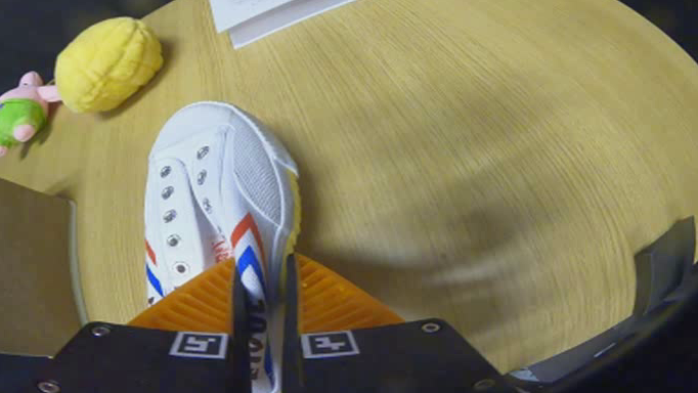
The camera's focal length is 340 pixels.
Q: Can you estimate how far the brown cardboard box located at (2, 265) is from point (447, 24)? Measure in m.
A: Approx. 0.487m.
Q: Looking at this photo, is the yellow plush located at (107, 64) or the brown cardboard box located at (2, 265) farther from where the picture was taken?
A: The yellow plush.
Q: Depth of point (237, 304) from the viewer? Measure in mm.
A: Approx. 107mm.
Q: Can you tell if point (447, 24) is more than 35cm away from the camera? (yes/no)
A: No.
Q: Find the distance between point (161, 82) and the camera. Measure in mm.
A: Approx. 329mm.
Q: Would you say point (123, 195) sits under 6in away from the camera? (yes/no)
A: No.
